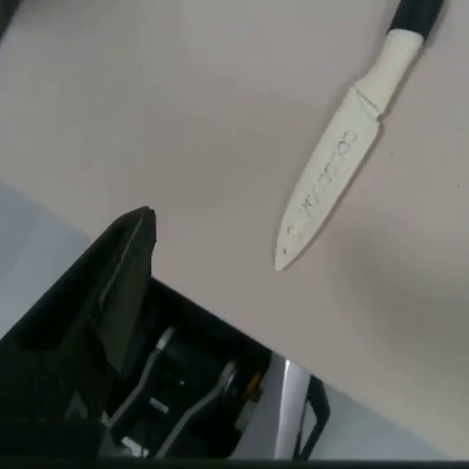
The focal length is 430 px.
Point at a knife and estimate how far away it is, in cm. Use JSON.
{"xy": [344, 149], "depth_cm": 24.6}
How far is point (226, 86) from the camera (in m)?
0.27
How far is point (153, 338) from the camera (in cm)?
96.3
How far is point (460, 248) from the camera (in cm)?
23.9
